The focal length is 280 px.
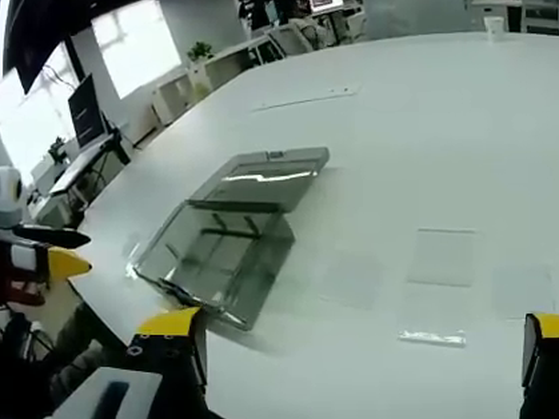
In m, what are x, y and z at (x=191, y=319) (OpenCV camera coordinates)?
(-0.038, 0.044, 0.104)

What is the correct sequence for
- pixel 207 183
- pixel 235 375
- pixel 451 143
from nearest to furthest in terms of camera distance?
pixel 235 375
pixel 451 143
pixel 207 183

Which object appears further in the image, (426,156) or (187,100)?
(187,100)

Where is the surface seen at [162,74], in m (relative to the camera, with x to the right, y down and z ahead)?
(-2.353, -2.391, 4.521)

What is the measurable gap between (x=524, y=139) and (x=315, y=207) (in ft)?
0.94

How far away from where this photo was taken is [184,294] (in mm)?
236

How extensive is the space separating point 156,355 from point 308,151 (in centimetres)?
31.9

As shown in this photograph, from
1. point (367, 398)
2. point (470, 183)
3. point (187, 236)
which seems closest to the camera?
point (367, 398)

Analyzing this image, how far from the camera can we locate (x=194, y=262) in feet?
1.10

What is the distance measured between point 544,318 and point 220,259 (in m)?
0.30

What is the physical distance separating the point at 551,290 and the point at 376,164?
0.813 ft

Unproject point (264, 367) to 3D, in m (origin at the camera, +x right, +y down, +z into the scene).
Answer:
(-0.019, 0.126, 0.202)

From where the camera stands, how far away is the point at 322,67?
823 millimetres

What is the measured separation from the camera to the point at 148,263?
310 mm

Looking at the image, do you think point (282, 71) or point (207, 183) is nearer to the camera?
point (207, 183)

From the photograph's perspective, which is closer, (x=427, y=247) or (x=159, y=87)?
(x=427, y=247)

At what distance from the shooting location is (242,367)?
210mm

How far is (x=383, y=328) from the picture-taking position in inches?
7.29

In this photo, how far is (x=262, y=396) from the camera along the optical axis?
18.4 centimetres

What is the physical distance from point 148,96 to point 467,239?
5346 mm

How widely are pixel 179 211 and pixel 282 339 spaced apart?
21.4 cm

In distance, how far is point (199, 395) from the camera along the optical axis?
7.1cm

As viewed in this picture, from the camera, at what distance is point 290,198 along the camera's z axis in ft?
1.01
